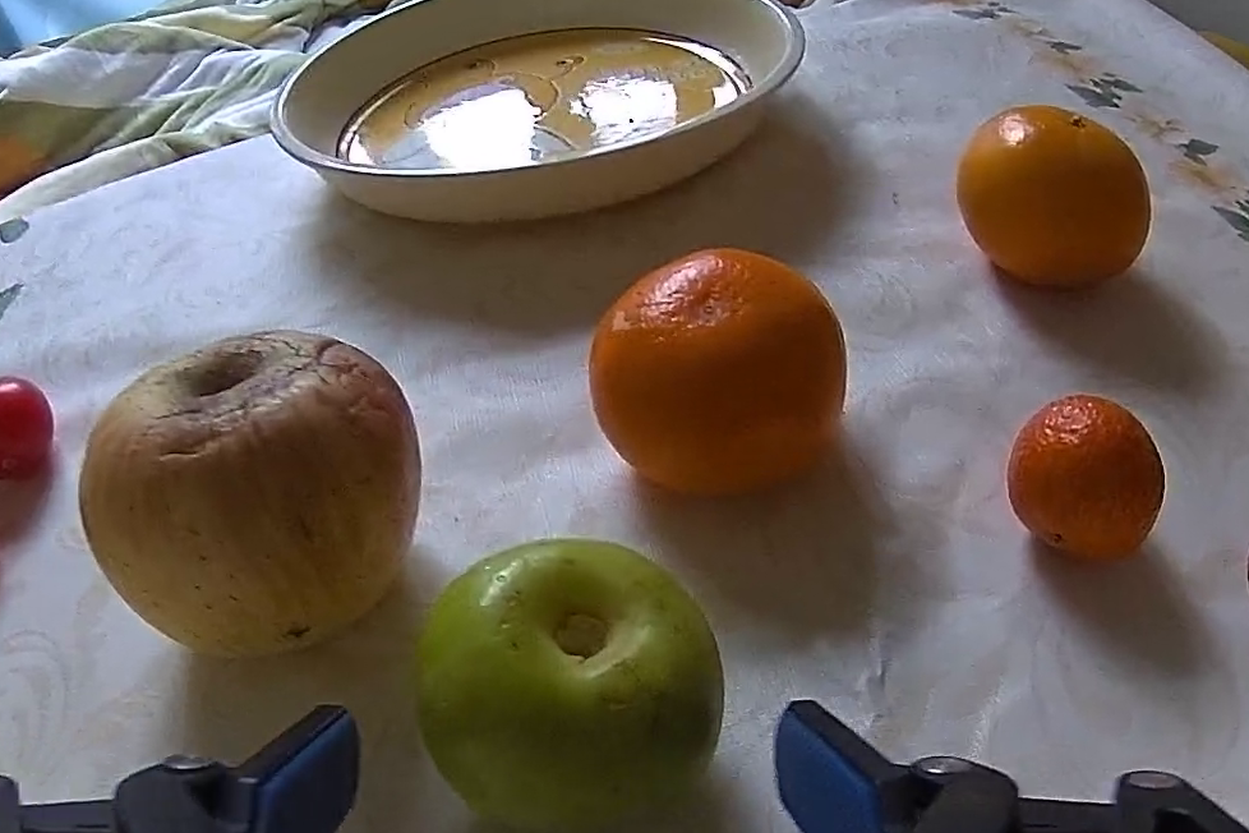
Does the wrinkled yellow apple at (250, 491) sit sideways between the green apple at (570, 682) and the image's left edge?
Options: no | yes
yes
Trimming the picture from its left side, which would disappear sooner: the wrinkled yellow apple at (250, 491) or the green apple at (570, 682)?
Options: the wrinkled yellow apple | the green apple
the wrinkled yellow apple
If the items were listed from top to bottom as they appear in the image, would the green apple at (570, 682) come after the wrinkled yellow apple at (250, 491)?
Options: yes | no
yes
